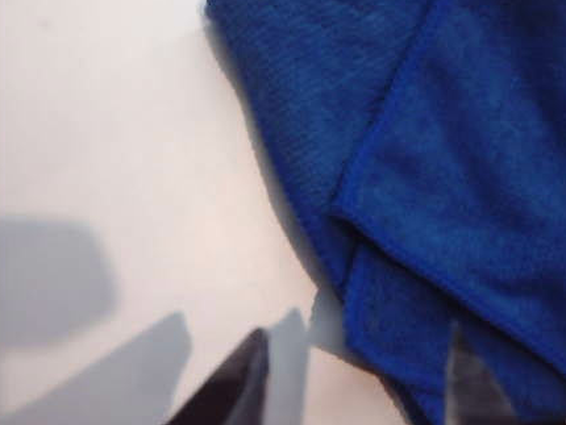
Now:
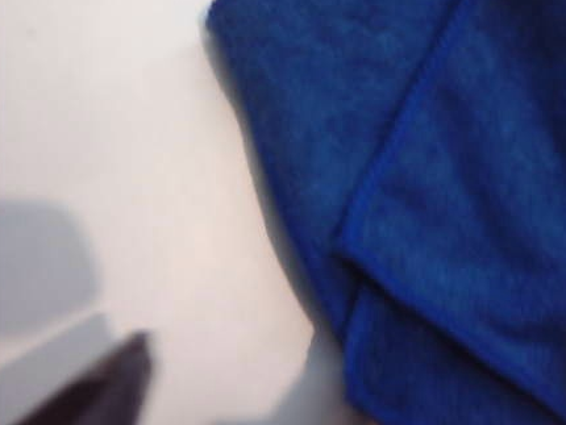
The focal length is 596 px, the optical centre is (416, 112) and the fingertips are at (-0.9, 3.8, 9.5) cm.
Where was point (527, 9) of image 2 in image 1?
out of view
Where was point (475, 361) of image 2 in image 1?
[469, 312]
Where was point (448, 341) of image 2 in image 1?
[442, 294]
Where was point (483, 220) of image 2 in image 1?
[474, 184]
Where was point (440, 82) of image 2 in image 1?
[428, 57]
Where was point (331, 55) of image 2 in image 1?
[322, 35]
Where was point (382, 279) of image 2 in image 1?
[378, 238]
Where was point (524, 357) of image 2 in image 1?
[516, 308]
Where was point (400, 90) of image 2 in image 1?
[391, 66]
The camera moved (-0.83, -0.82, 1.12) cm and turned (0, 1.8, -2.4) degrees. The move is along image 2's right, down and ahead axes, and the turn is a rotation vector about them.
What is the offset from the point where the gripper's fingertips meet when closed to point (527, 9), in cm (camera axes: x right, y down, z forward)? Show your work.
Match in image 1: out of view, so can't triangulate
Depth ≈ 17.9 cm
Right of the camera = (x - centre x) · depth / focal length = (527 - 416) · 17.9 / 596 = 3.3 cm
Down from the camera = (y - centre y) · depth / focal length = (9 - 112) · 17.9 / 596 = -3.1 cm
From the fingertips = (right, down, depth) - fingertips = (3.3, -3.1, 17.9) - (-0.9, 3.8, 9.5) = (4.2, -6.9, 8.4) cm
If I closed now, would that point be between the fingertips? no
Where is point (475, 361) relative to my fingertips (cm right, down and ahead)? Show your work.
Match in image 1: (469, 312)
Lens distortion: small
Without the rotation = (469, 312) rotated by (0, -1.8, 2.4) degrees = (442, 313)
Shift in y = 313 - 361 = -48 px
Pixels from centre = 313 - 112 = 201 px
Depth = (focal length · move down - pixels from centre · move ahead) / shift = (596 · (-0.82) - 201 · 1.12) / (-48) = (-488.72 - 225.12) / (-48) = -713.84 / (-48) = 14.9 cm
Right of the camera = (x - centre x) · depth / focal length = (475 - 416) · 14.9 / 596 = 1.5 cm
Down from the camera = (y - centre y) · depth / focal length = (361 - 112) · 14.9 / 596 = 6.2 cm
From the fingertips = (right, down, depth) - fingertips = (1.5, 6.2, 14.9) - (-0.9, 3.8, 9.5) = (2.4, 2.4, 5.4) cm
If I closed now, would that point be between the fingertips? no
